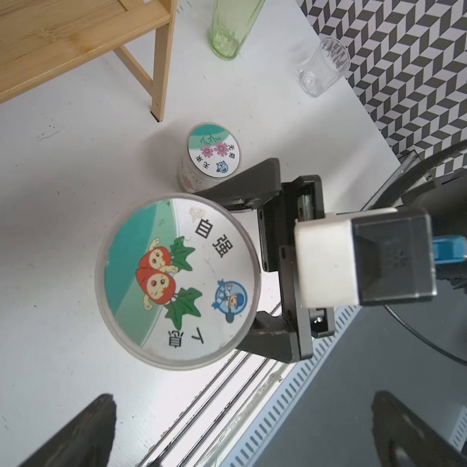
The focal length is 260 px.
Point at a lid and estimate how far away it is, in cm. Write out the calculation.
Location: (178, 269)
Opposite edges: (99, 305), (257, 260)
Apparent size = √((257 - 99)² + (305 - 260)²) = 164 px
Physical size ≈ 8.7 cm
Depth = focal length · physical size / apparent size = 260 · 8.7 / 164 = 13.8 cm
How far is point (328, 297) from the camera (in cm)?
10.2
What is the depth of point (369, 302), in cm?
9.8
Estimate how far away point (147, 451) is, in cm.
36.3
